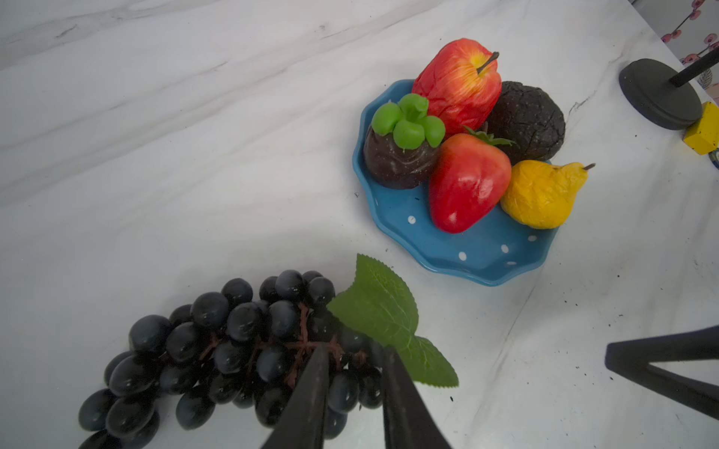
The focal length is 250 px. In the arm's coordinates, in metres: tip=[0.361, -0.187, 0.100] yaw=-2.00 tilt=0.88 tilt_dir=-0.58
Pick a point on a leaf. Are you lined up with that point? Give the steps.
Leaf: at (430, 370)
Spot straight below the gripper: (342, 353)
Error right in the picture ≈ 0.035 m
Error up in the picture ≈ -0.005 m
Picture right, in the arm's axes = (cos(yaw), sin(yaw)) = (cos(-2.00), sin(-2.00)) = (-0.416, -0.909)
Picture up, in the arm's axes = (-sin(yaw), cos(yaw)) = (0.909, -0.416)
Move = error right * picture right + error up * picture up = 0.035 * (-0.416, -0.909) + (-0.005) * (0.909, -0.416) = (-0.019, -0.030) m
New position = tip + move = (0.361, -0.187) + (-0.019, -0.030) = (0.342, -0.217) m
Distance to move = sqrt((-0.019)^2 + (-0.030)^2) = 0.036 m
Lined up (within 0.02 m)? 0.036 >= 0.02, so no
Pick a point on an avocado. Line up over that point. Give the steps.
Avocado: at (525, 119)
Spot straight below the gripper: (342, 353)
Error right in the picture ≈ 0.148 m
Error up in the picture ≈ 0.160 m
Picture right, in the arm's axes = (cos(yaw), sin(yaw)) = (cos(-2.00), sin(-2.00)) = (-0.416, -0.909)
Picture up, in the arm's axes = (-sin(yaw), cos(yaw)) = (0.909, -0.416)
Move = error right * picture right + error up * picture up = 0.148 * (-0.416, -0.909) + 0.160 * (0.909, -0.416) = (0.084, -0.201) m
New position = tip + move = (0.361, -0.187) + (0.084, -0.201) = (0.445, -0.388) m
Distance to move = sqrt(0.084^2 + (-0.201)^2) = 0.218 m
Lined up before the move (within 0.02 m)? 0.218 >= 0.02, so no
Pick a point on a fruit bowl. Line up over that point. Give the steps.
Fruit bowl: at (500, 248)
Spot straight below the gripper: (342, 353)
Error right in the picture ≈ 0.144 m
Error up in the picture ≈ 0.072 m
Picture right, in the arm's axes = (cos(yaw), sin(yaw)) = (cos(-2.00), sin(-2.00)) = (-0.416, -0.909)
Picture up, in the arm's axes = (-sin(yaw), cos(yaw)) = (0.909, -0.416)
Move = error right * picture right + error up * picture up = 0.144 * (-0.416, -0.909) + 0.072 * (0.909, -0.416) = (0.006, -0.161) m
New position = tip + move = (0.361, -0.187) + (0.006, -0.161) = (0.367, -0.348) m
Distance to move = sqrt(0.006^2 + (-0.161)^2) = 0.161 m
Lined up before the move (within 0.02 m)? 0.161 >= 0.02, so no
